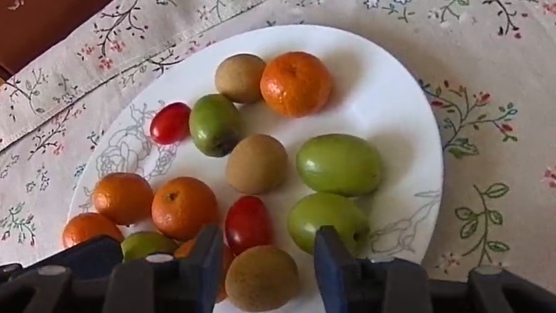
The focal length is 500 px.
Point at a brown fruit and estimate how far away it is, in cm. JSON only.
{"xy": [261, 279], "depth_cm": 17.6}
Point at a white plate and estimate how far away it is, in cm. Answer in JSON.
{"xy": [396, 99], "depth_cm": 22.1}
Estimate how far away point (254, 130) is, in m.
0.257
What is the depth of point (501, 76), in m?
0.219
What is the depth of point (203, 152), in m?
0.251
